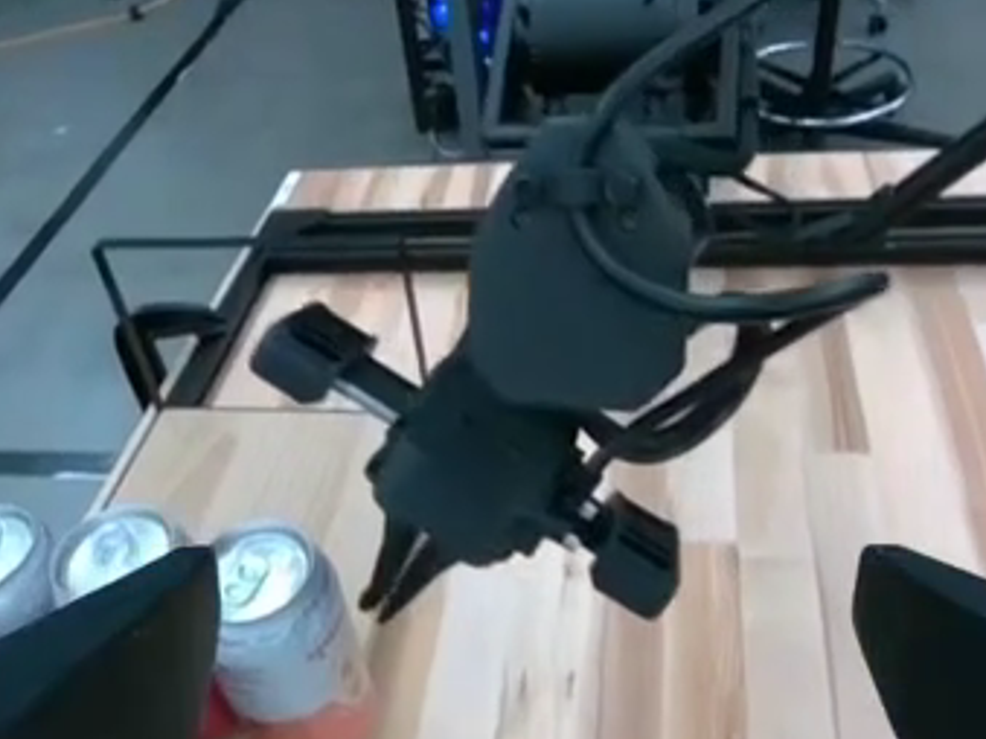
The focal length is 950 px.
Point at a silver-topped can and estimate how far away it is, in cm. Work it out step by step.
Location: (129, 533)
Opposite edges: (54, 572), (163, 518)
Span in pixels = sqrt((163 - 54)^2 + (572 - 518)^2) = 122 px
Physical span ≈ 5.1 cm
Depth = focal length * physical span / span in pixels = 950 * 5.1 / 122 = 39.7 cm
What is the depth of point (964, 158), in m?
0.702
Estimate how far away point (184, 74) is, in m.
3.299
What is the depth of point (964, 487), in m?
0.586
